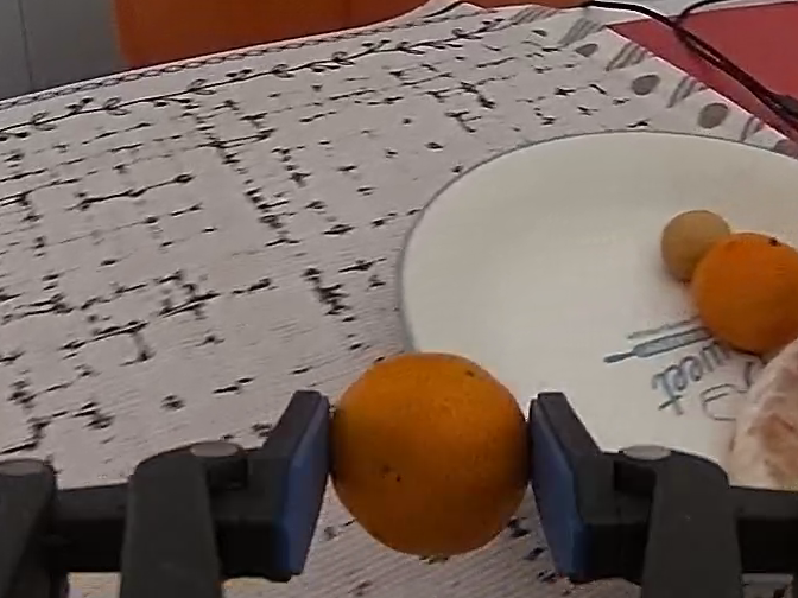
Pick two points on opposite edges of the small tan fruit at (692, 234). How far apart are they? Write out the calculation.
Actual span ≈ 2.7 cm
Edge pixels: (664, 268), (712, 212)
Apparent span = √((712 − 664)² + (268 − 212)²) = 74 px
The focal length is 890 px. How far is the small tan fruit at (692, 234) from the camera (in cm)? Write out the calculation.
Depth = focal length × actual span / apparent span = 890 × 2.7 / 74 = 32.5 cm
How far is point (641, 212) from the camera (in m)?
0.329
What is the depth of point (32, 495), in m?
0.084
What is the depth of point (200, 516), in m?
0.084
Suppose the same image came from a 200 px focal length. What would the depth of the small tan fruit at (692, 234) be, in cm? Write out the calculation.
Depth = focal length × actual span / apparent span = 200 × 2.7 / 74 = 7.3 cm
